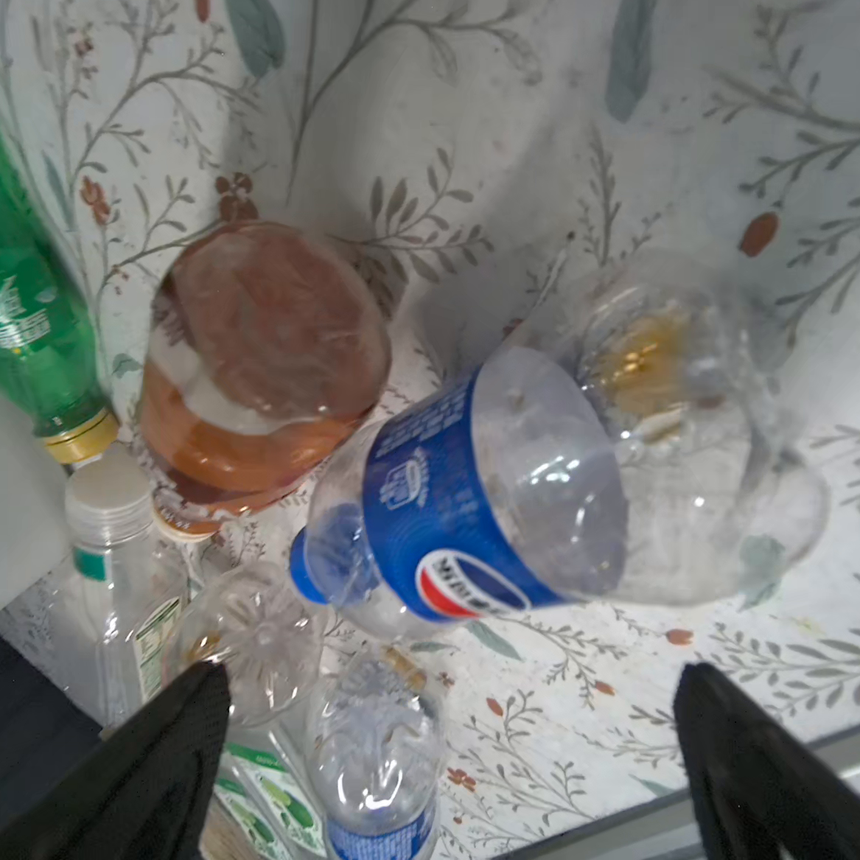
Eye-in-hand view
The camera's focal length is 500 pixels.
[request] If the brown bottle at [262, 359] and the blue-labelled bottle at [500, 512] traded places in a tray, with the blue-labelled bottle at [500, 512] moving to where the brown bottle at [262, 359] is, which way in the image would the blue-labelled bottle at [500, 512] move, right or left?
[reply] left
[request] For a grab at the centre of this view, which way should the robot correct to get the brown bottle at [262, 359], right or left?
[reply] left
